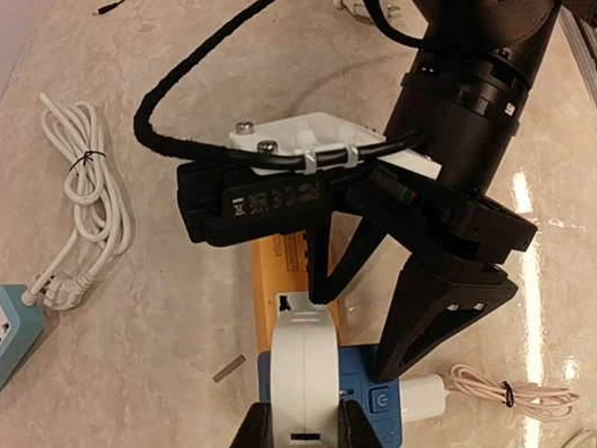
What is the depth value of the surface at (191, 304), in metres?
approximately 0.305 metres
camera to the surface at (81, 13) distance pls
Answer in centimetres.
approximately 45.2 centimetres
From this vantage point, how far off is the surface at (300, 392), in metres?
approximately 0.088 metres
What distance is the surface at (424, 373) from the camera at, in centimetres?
approximately 26.2 centimetres
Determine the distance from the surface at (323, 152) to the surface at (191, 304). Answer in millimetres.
approximately 219 millimetres
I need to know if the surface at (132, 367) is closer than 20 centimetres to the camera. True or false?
false
